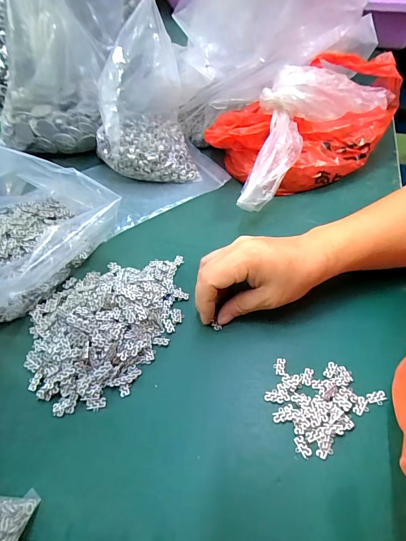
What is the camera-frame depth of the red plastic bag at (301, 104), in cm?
43.7
